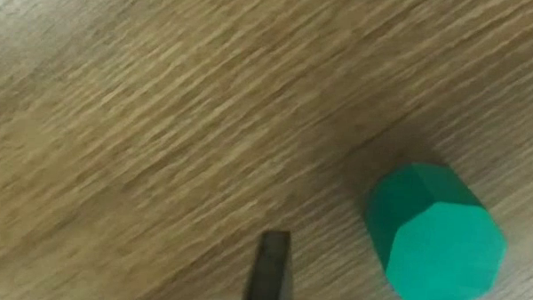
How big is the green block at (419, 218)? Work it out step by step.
True size ≈ 5.3 cm
Edge pixels: (389, 173), (473, 299)
Size in the image = sqrt((473 - 389)^2 + (299 - 173)^2) = 151 px
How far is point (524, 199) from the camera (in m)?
0.246
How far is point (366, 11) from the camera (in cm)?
21.4
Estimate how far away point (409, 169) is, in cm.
22.9
